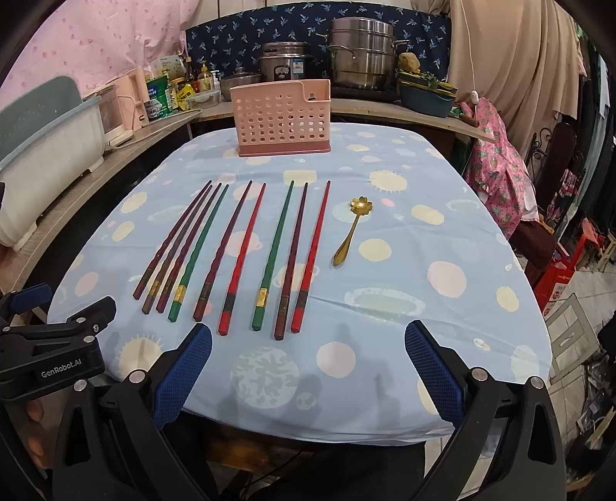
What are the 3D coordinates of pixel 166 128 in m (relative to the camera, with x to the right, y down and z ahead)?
(-0.399, -0.363, 0.503)

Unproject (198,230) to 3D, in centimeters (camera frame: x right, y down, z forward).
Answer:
(-14.4, -3.7, 28.5)

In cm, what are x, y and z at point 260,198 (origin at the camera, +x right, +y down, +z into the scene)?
(-6.9, -8.5, 32.2)

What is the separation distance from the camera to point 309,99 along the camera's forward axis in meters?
0.41

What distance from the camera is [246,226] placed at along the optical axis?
286 millimetres

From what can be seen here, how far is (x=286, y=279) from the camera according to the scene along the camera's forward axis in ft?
0.74

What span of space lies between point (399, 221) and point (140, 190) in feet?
1.58

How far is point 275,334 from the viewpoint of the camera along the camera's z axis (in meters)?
0.18

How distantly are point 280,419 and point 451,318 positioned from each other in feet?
0.56

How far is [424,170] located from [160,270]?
1.479 feet

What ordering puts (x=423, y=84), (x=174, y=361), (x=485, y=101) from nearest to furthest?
(x=174, y=361), (x=423, y=84), (x=485, y=101)

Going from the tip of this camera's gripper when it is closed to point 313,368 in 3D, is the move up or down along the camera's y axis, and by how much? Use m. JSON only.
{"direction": "down", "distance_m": 0.046}

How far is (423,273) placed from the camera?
225mm

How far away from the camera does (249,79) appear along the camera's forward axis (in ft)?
2.56

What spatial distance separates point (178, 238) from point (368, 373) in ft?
0.87

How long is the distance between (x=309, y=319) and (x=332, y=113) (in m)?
0.69

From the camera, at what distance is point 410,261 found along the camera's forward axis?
0.24 meters

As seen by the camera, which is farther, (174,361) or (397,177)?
(397,177)

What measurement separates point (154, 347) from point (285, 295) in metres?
0.14

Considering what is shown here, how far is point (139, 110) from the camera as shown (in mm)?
573

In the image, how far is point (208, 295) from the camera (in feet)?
0.70

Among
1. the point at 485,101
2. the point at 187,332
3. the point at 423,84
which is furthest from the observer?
the point at 485,101

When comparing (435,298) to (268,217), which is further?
(268,217)

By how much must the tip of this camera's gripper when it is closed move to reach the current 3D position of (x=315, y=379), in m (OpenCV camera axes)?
(0.004, 0.053, 0.032)

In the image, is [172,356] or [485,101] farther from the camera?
[485,101]

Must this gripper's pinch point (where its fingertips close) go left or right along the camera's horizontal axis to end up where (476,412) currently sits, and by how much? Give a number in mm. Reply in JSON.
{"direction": "right", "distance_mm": 48}

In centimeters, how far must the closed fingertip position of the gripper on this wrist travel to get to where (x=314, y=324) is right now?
6.7
